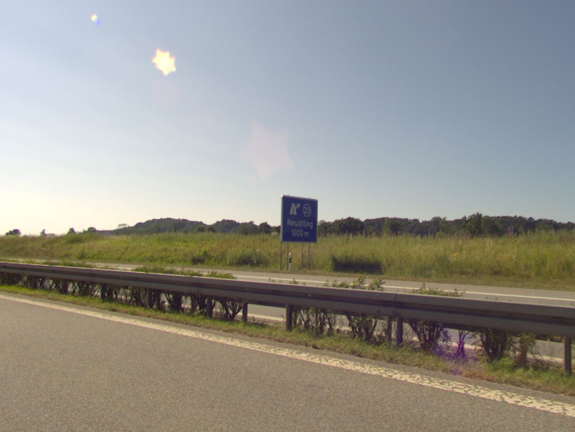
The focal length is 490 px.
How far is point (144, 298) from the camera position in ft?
36.6

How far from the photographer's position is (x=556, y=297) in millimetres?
14822

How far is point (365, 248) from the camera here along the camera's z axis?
28.6 metres

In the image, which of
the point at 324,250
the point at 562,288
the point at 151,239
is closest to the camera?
the point at 562,288

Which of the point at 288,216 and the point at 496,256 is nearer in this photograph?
the point at 496,256

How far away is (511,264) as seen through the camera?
22.1 m

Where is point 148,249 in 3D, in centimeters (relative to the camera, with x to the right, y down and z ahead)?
(-1177, 277, 4224)

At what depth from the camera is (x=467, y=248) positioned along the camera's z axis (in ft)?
87.2

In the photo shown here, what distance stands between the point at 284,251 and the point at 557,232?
1601 centimetres

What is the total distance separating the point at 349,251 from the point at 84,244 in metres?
35.5

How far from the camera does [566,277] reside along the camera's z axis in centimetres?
1977

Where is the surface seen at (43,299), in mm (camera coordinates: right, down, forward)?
(-5907, 1982, 12087)

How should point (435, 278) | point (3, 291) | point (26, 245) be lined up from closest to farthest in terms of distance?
point (3, 291) → point (435, 278) → point (26, 245)

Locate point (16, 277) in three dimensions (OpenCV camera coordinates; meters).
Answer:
(-8.21, 1.84, 15.15)

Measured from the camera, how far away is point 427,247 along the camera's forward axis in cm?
2827

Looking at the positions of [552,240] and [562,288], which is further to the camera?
[552,240]

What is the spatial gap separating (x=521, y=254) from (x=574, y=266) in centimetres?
252

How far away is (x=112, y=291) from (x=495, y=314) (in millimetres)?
8961

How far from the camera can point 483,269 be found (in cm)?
2234

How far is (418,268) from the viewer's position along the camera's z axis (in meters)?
24.5

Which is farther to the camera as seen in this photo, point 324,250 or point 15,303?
point 324,250

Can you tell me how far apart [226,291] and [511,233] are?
22.3 m

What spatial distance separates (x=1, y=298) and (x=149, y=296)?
4666 millimetres
